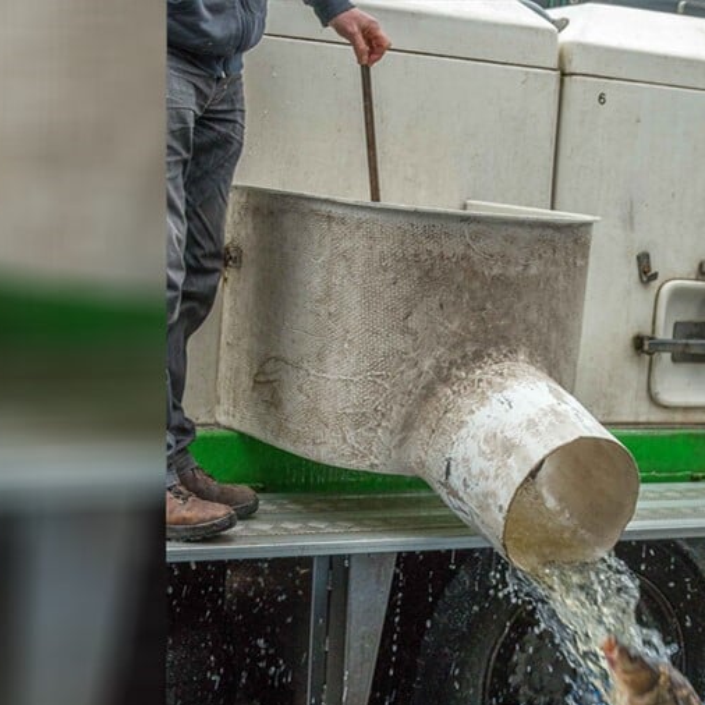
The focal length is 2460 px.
The distance from the camera to the work trousers is 4.52 meters.
